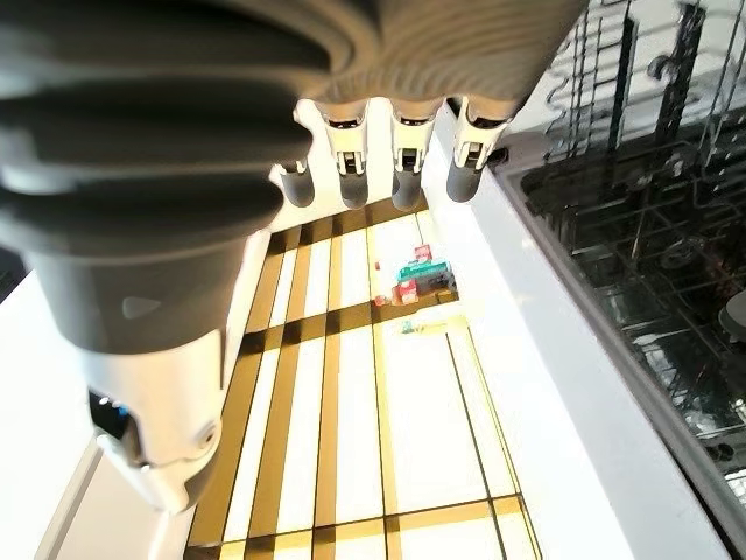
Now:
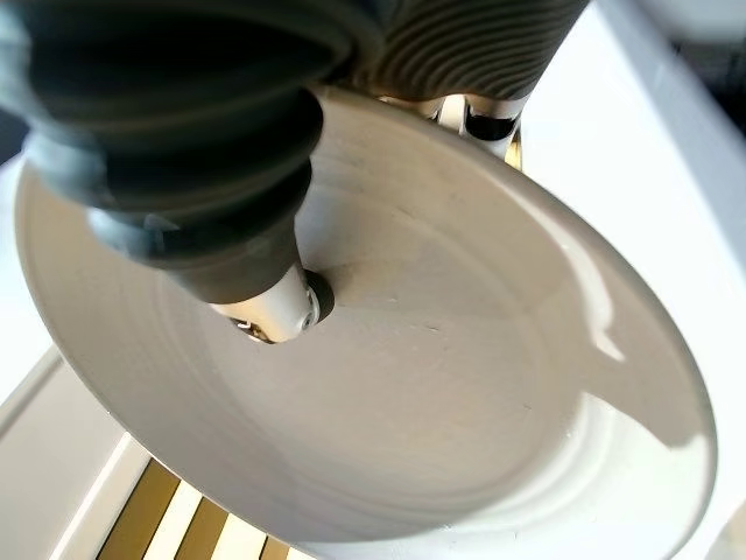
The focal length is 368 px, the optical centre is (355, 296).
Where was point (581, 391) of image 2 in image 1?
out of view
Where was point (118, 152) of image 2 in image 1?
on the gripper
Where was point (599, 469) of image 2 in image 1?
out of view
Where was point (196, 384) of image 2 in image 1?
out of view
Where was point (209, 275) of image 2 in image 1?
on the gripper
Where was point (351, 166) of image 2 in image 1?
out of view
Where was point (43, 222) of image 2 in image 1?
out of view
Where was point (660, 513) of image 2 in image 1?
out of view
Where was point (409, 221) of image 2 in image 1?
out of view
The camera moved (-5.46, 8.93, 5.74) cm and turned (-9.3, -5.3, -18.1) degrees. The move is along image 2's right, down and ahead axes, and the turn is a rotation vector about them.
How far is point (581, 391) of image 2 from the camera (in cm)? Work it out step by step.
Same point in image 1: out of view, so can't triangulate
Estimated depth ~ 10.2 cm
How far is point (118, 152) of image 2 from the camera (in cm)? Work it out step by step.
Same point in image 1: it moves with the camera, so can't triangulate
Estimated depth ~ 5.0 cm
